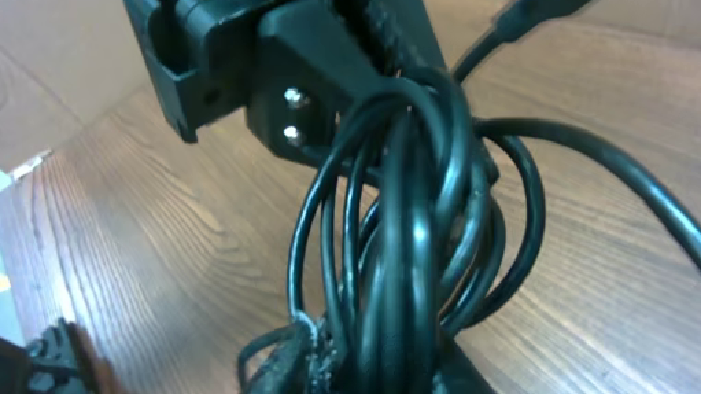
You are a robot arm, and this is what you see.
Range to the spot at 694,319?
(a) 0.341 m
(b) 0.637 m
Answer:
a
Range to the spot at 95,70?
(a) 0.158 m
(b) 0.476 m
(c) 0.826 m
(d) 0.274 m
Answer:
c
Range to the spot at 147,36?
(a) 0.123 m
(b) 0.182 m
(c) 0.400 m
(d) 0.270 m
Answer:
a
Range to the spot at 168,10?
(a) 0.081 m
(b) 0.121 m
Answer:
b
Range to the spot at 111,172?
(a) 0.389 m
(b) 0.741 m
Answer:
b
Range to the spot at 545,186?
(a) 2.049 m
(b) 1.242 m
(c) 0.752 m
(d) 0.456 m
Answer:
d
